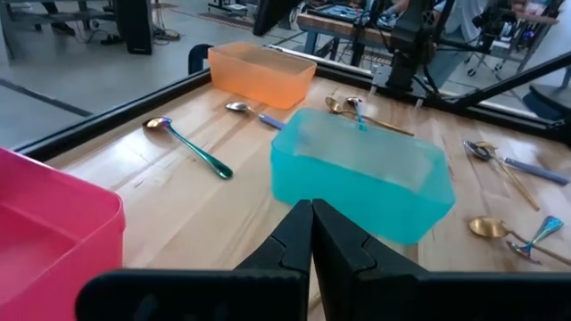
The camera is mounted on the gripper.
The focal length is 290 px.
The iridescent spoon located at [551, 224] — how much sideways and how much up or down to line up? Tell me briefly.
Answer:
Slide 12.8 in to the right and 5.6 in down.
to reach the teal bin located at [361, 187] do the jaws go right? Reply YES or NO.
Answer:
YES.
If the gripper moves 9 in in the direction it points, is it still short of the teal-handled spoon located at [157, 123], or not? Reply YES or NO.
Answer:
YES.
fingertips to the teal bin, forward component along the tool axis only? Tell me briefly.
Answer:
Approx. 6.2 in.
